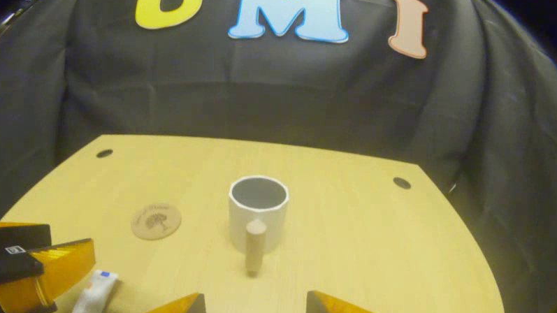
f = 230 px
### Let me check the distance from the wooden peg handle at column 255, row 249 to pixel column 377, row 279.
19.1 cm

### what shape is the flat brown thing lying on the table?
it's round, like a flat disc.

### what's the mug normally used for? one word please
drinking

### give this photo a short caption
white mug on a wooden table

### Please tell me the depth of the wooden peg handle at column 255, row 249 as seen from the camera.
21.6 cm

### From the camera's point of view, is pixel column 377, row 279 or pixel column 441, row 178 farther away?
Pixel column 441, row 178

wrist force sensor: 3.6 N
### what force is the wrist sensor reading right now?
the wrist force sensor reads 3.6 N.

